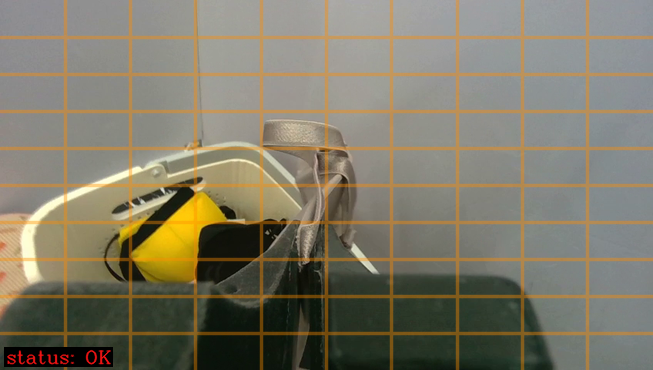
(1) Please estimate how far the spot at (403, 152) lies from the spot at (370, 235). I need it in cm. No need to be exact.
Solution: About 16cm.
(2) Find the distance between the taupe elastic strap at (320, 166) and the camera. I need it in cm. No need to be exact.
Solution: About 16cm.
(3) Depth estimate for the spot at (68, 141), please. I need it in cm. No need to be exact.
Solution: About 48cm.
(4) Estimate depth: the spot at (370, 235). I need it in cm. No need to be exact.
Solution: About 50cm.
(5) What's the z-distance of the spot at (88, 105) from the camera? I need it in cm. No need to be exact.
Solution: About 47cm.
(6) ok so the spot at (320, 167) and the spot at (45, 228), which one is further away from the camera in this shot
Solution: The spot at (45, 228).
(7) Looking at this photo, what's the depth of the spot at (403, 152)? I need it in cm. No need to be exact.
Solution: About 39cm.
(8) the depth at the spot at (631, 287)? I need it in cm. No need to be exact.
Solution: About 30cm.
